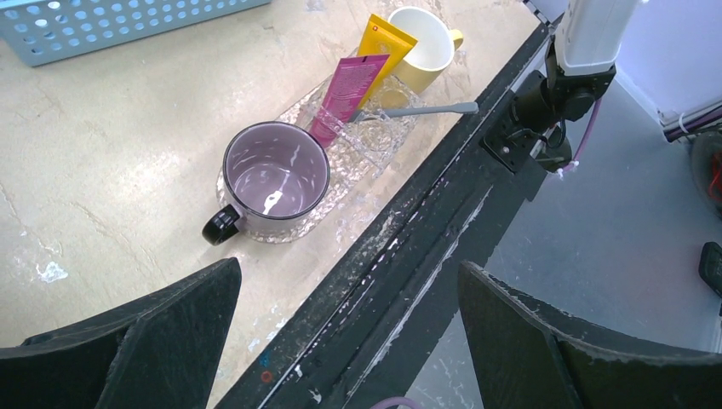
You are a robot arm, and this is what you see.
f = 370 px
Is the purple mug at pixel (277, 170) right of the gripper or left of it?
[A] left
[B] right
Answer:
A
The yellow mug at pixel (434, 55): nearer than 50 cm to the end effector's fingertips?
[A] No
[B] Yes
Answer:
B
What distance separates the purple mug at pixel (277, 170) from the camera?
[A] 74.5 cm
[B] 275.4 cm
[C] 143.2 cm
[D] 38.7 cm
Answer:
D
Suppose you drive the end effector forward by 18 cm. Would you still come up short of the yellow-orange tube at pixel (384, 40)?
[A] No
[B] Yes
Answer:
B
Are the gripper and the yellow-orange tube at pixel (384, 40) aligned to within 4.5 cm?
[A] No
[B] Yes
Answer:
B
